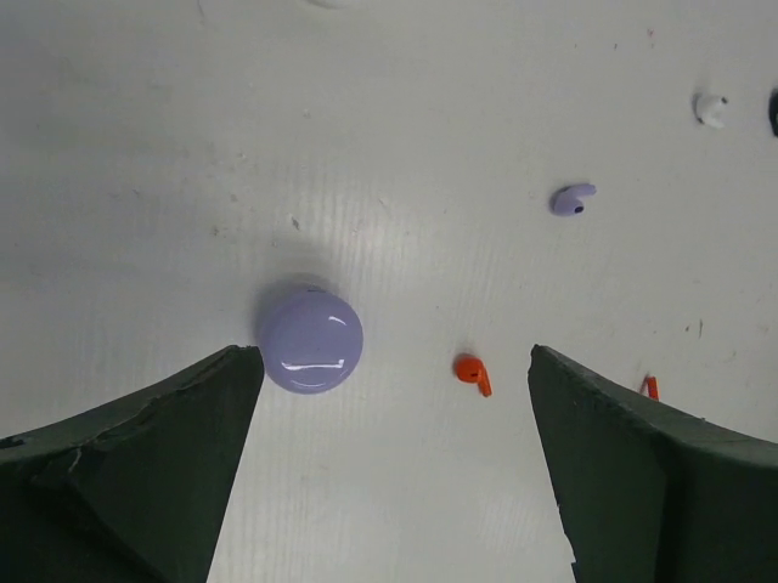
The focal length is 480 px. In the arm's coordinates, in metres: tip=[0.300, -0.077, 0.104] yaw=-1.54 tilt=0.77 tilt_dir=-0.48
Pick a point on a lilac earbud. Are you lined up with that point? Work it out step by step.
Lilac earbud: pixel (565, 203)
Where the gripper would land if lowered straight down: (322, 303)
Error right in the image ≈ 0.145 m
Error up in the image ≈ 0.042 m
Image right, in the arm's axes = (cos(yaw), sin(yaw)) = (cos(-1.54), sin(-1.54)) = (0.031, -1.000)
Image up, in the arm's axes = (-sin(yaw), cos(yaw)) = (1.000, 0.031)
Move = error right × image right + error up × image up = 0.145 × (0.031, -1.000) + 0.042 × (1.000, 0.031) = (0.046, -0.144) m
Target = tip + move = (0.300, -0.077) + (0.046, -0.144) = (0.346, -0.221) m
Length of the move = √(0.046² + (-0.144)²) = 0.151 m
Lined up (within 0.02 m)? 0.151 ≥ 0.02, so no
